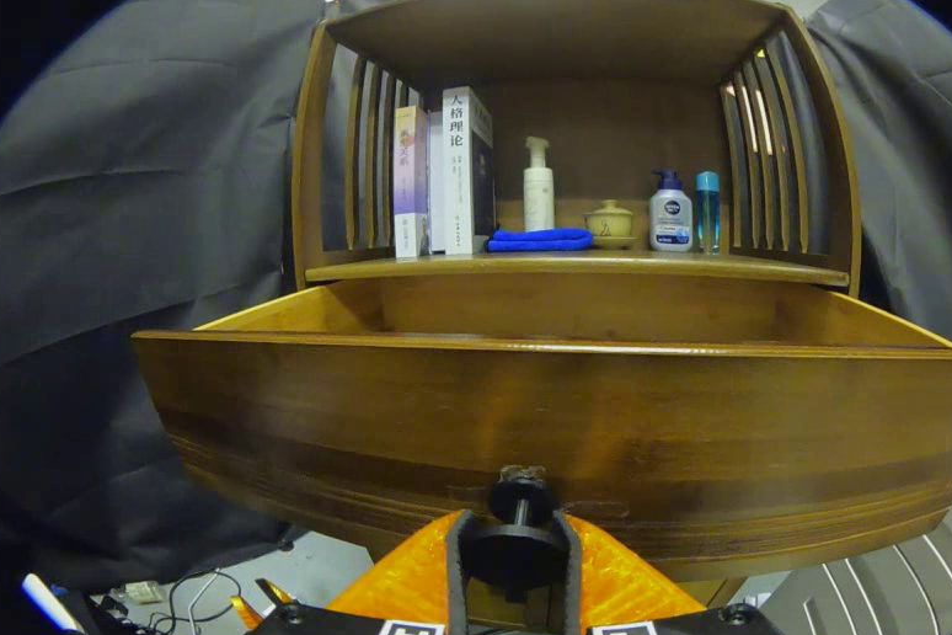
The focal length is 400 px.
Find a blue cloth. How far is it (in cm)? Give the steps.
Pixel: (547, 240)
Edge pixels: (488, 240), (592, 240)
Span in the image = 592 - 488 = 104 px
Real span ≈ 13.1 cm
Distance = focal length · real span / span in the image = 400 · 13.1 / 104 = 50.4 cm
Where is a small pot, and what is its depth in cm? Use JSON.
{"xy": [608, 222], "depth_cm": 52.7}
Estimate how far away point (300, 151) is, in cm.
31.3
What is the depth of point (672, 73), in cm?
46.3
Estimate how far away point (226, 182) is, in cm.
64.8
